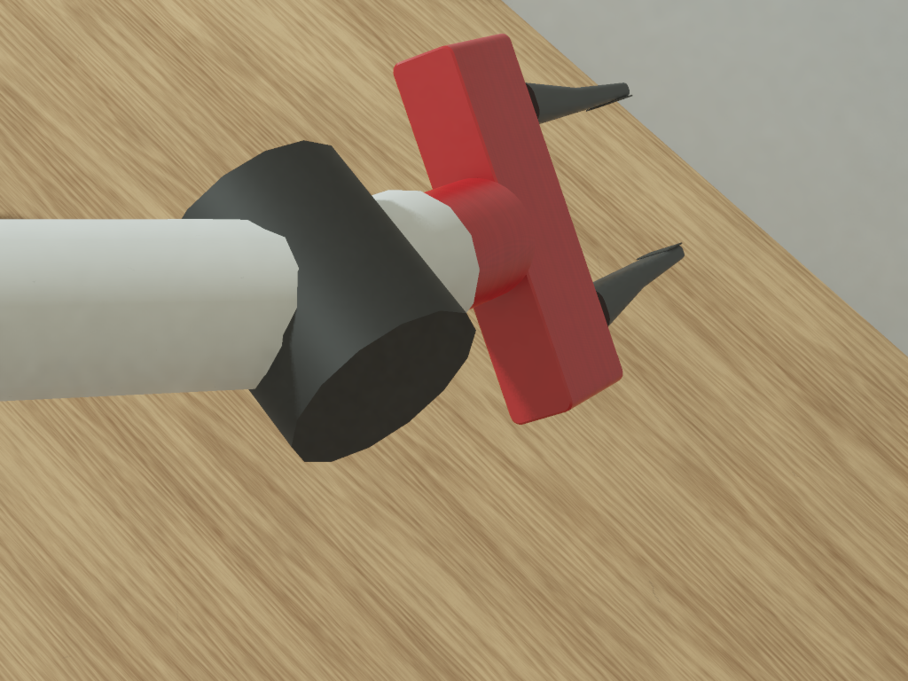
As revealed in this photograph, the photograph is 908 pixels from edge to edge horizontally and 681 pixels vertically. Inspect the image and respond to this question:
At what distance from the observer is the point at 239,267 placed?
786 millimetres

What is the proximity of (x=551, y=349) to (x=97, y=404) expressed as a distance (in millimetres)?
467

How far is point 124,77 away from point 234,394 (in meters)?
0.22

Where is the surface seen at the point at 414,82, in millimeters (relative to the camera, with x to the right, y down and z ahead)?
(-15, -98, 954)

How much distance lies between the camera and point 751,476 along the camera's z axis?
4.378ft

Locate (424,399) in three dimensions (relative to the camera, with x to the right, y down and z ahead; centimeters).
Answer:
(-1.0, 2.0, 84.5)

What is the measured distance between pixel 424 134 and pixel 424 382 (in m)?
0.15

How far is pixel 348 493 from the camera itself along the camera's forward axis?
1.33m

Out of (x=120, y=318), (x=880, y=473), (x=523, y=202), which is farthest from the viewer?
(x=880, y=473)

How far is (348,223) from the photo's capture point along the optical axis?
31.91 inches

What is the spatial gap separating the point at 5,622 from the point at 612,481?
1.072 ft

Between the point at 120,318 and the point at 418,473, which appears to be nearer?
the point at 120,318

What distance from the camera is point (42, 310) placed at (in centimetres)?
74.4

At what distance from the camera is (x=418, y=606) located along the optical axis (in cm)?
130.1

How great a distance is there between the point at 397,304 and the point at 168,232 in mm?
76

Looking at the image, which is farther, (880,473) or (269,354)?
(880,473)

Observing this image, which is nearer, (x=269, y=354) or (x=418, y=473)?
(x=269, y=354)

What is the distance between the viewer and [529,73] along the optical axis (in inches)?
57.34

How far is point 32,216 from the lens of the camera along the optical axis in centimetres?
141.3

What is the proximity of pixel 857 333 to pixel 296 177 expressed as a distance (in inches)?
24.54

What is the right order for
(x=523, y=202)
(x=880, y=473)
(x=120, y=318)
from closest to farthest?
(x=120, y=318)
(x=523, y=202)
(x=880, y=473)

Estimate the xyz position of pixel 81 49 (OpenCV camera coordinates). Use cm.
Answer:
(-21.8, -17.1, 146.7)

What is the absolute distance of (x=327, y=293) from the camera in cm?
79.4
